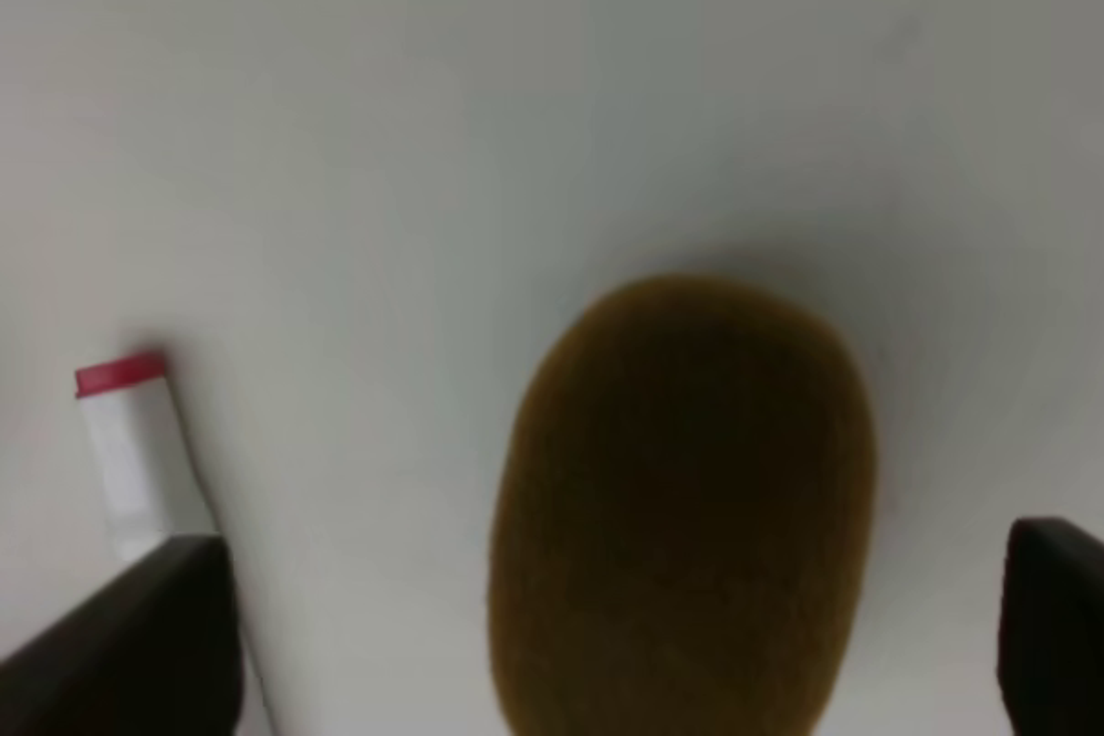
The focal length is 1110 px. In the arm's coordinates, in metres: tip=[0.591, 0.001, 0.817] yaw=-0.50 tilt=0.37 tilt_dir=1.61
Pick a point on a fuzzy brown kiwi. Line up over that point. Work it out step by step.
Fuzzy brown kiwi: at (679, 545)
Where the gripper would land: (678, 424)
Gap right in the image ≈ 0.003 m
Gap up in the image ≈ -0.013 m
Image right, in the arm's axes = (cos(yaw), sin(yaw)) = (cos(-0.50), sin(-0.50)) = (0.878, -0.479)
Image up, in the arm's axes = (-sin(yaw), cos(yaw)) = (0.479, 0.878)
Move = gap right × image right + gap up × image up = 0.003 × (0.878, -0.479) + (-0.013) × (0.479, 0.878) = (-0.004, -0.013) m
New position = tip + move = (0.591, 0.001) + (-0.004, -0.013) = (0.587, -0.012) m
Length of the move = √((-0.004)² + (-0.013)²) = 0.014 m
Lined up already (within 0.02 m)? 0.014 < 0.02, so yes
